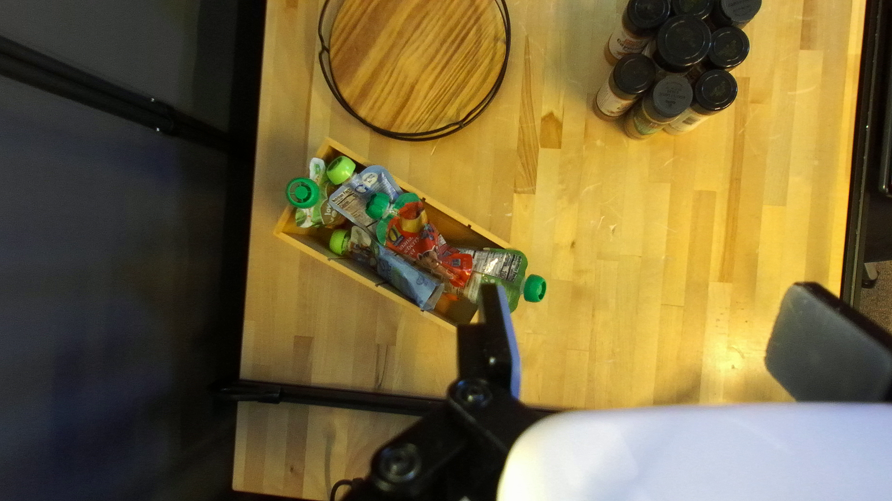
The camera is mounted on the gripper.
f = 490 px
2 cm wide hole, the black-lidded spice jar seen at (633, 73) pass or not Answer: No.
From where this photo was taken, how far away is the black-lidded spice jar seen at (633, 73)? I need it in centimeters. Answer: The distance between the camera and the black-lidded spice jar seen at (633, 73) comes out to 52.1 cm.
